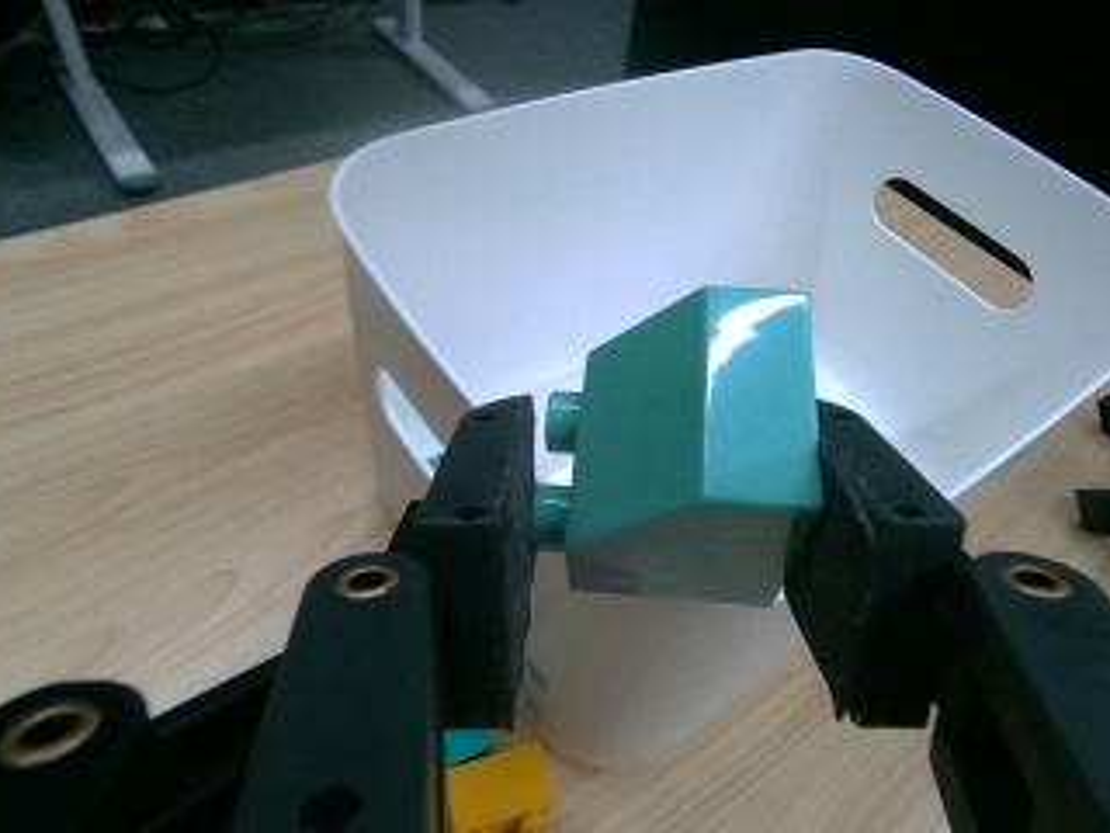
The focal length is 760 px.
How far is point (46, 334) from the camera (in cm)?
34.5
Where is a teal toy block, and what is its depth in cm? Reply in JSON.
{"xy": [678, 518], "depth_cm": 8.9}
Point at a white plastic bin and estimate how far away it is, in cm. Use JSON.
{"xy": [539, 216], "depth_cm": 28.9}
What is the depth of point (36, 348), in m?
0.339
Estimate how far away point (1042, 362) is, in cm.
31.4
